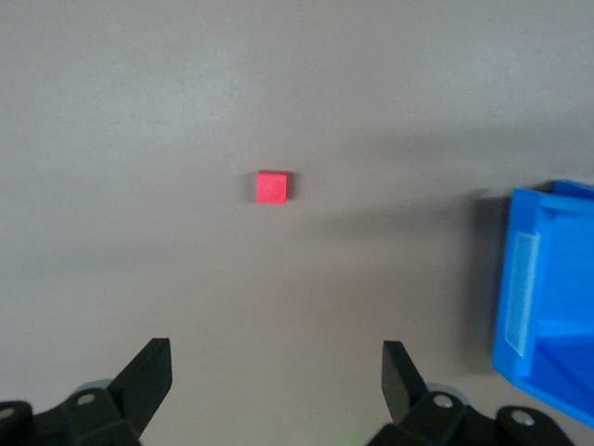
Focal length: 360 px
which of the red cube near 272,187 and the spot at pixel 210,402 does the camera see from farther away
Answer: the spot at pixel 210,402
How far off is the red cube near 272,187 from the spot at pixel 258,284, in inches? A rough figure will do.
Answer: approximately 6 in
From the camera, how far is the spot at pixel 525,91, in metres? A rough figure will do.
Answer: approximately 0.41 m
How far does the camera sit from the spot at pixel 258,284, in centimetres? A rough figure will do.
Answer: approximately 49 cm
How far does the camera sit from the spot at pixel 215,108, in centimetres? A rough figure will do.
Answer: approximately 43 cm
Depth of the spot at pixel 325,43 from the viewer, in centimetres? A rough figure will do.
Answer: approximately 40 cm
